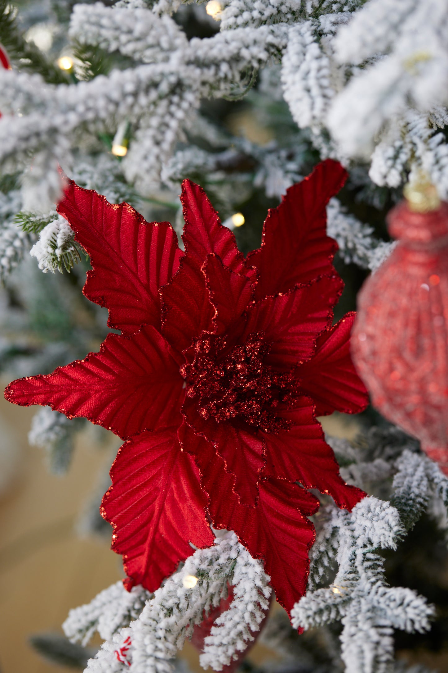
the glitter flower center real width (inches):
2.2
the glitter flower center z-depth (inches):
17.0
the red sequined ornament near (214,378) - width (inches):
9.1
